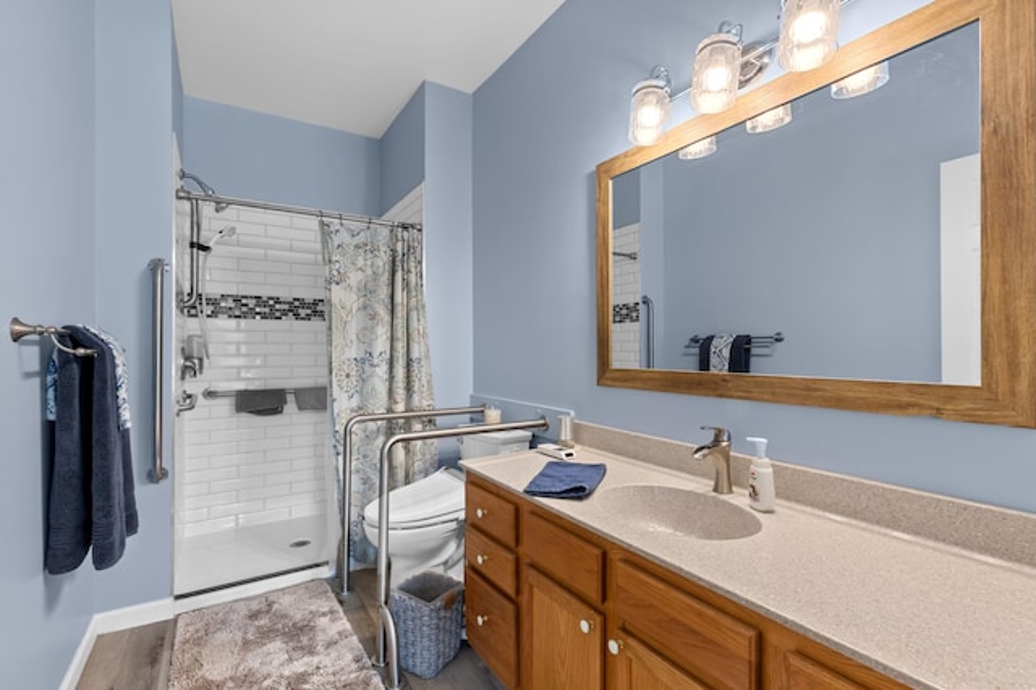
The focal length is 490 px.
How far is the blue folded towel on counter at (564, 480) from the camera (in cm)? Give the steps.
Edges: (523, 491), (606, 467)
Real size ≈ 25.1 cm
Size in the image = √((606 − 523)² + (491 − 467)²) = 86 px
Distance = focal length × real size ÷ size in the image = 490 × 25.1 ÷ 86 = 143.0 cm
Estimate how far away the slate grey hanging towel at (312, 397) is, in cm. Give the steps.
Edges: (294, 398), (327, 398)
Real size ≈ 23.1 cm
Size in the image = 327 − 294 = 33 px
Distance = focal length × real size ÷ size in the image = 490 × 23.1 ÷ 33 = 343.0 cm
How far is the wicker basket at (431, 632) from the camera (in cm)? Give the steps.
Edges: (426, 571), (426, 679)
Real size ≈ 38.9 cm
Size in the image = 679 − 571 = 108 px
Distance = focal length × real size ÷ size in the image = 490 × 38.9 ÷ 108 = 176.5 cm
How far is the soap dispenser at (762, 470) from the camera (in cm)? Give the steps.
Edges: (760, 437), (762, 512)
Real size ≈ 18.3 cm
Size in the image = √((762 − 760)² + (512 − 437)²) = 75 px
Distance = focal length × real size ÷ size in the image = 490 × 18.3 ÷ 75 = 119.6 cm
